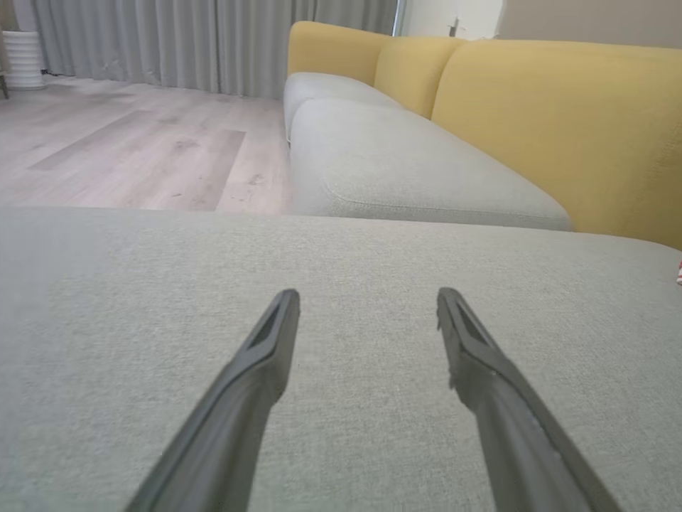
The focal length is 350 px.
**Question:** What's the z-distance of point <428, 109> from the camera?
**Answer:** It's 1.63 m away.

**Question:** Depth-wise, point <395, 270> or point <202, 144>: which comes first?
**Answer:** That's point <395, 270>.

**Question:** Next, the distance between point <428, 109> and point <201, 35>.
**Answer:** Close to 2.59 m.

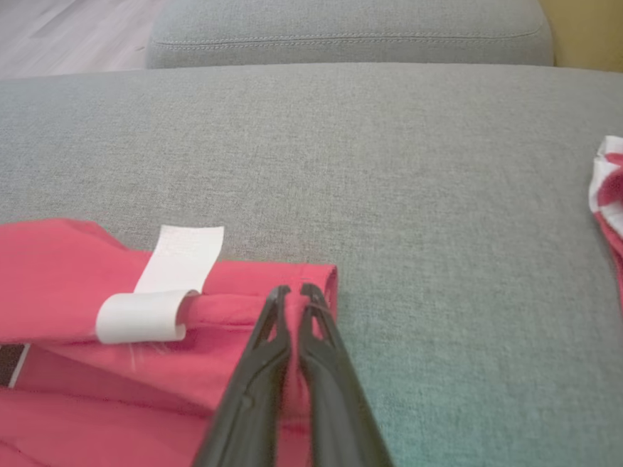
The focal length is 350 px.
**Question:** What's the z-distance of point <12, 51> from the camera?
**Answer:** It's 1.35 m away.

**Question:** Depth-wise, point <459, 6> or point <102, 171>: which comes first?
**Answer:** That's point <102, 171>.

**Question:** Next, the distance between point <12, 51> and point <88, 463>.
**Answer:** Close to 1.85 m.

